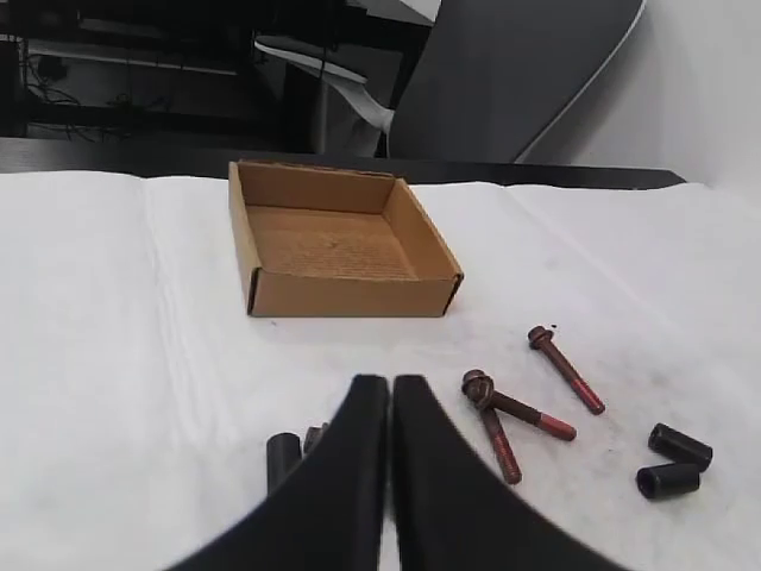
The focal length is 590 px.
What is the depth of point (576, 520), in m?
0.325
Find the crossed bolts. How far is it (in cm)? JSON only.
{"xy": [504, 409], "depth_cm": 36.4}
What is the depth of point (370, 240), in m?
0.515
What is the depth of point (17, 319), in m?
0.347
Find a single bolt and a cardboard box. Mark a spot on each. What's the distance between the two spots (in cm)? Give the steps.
Single bolt: pixel (567, 370), depth ~ 42.0 cm
Cardboard box: pixel (350, 293), depth ~ 40.4 cm
Gap across the image ~ 16.4 cm
Depth gap = 42.0 - 40.4 = 1.6 cm
Total distance = sqrt(gap across the image**2 + depth gap**2) = sqrt(16.4**2 + 1.6**2) = 16.5 cm
